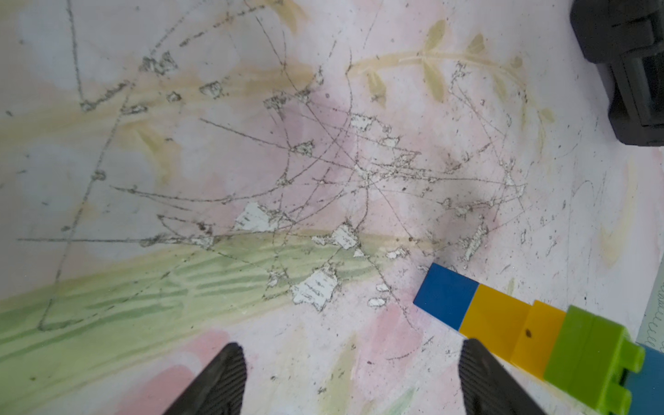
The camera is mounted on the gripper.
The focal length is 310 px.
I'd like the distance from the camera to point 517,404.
6.8cm
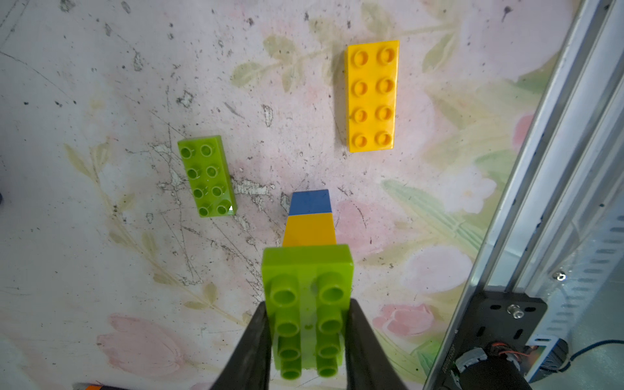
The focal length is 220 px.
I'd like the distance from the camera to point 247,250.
21.8cm
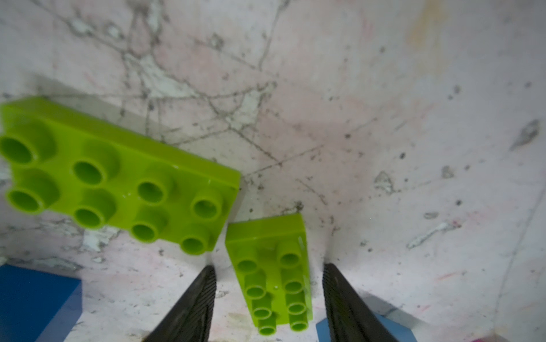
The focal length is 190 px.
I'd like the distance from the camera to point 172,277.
9.7cm
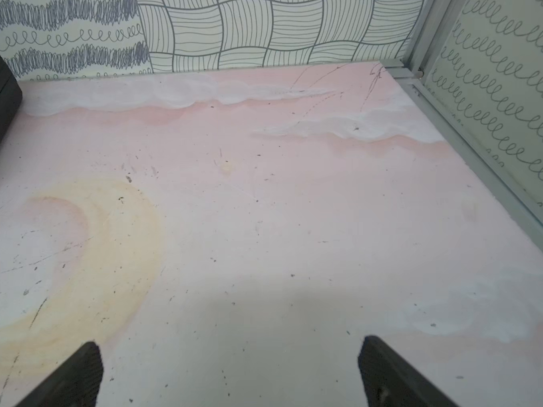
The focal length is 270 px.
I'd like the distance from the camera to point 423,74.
43.6cm
